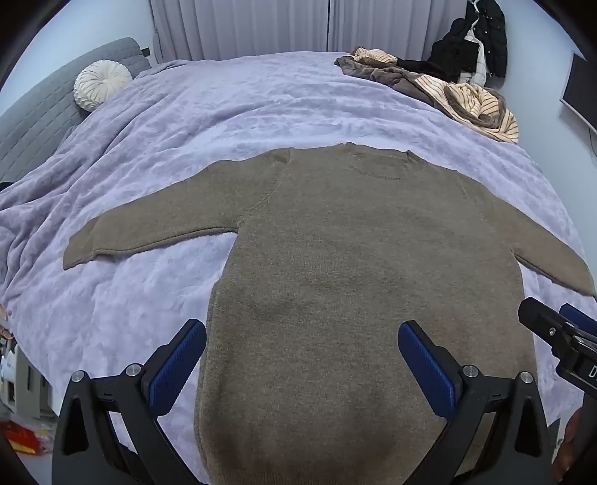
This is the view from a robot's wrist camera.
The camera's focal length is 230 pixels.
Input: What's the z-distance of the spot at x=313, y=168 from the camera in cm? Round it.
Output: 36 centimeters
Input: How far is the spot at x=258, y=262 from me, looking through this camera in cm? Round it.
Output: 26 centimeters
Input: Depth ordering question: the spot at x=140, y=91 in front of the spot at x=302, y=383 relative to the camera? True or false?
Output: false
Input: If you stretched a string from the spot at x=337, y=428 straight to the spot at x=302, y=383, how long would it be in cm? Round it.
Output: 5 centimeters
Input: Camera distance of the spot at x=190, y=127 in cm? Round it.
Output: 49 centimeters
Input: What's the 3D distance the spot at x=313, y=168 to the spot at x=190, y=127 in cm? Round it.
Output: 38 centimeters
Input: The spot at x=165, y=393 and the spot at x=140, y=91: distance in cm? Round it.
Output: 124 centimeters
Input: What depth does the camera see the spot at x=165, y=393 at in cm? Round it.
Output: 6 centimeters
